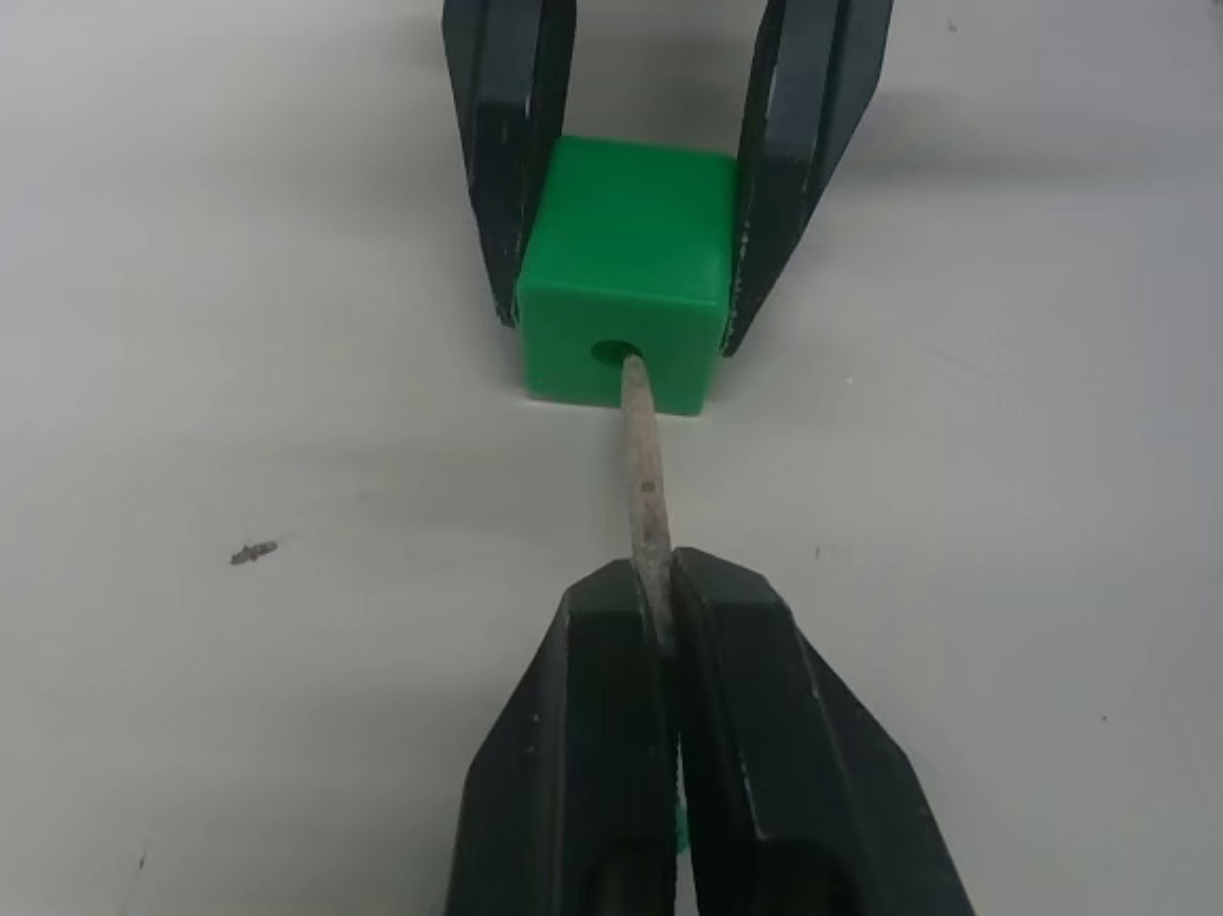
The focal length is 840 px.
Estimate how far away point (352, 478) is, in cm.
12.6
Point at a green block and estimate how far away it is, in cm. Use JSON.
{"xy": [626, 270], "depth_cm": 11.4}
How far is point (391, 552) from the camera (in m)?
0.12
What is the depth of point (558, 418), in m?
0.13
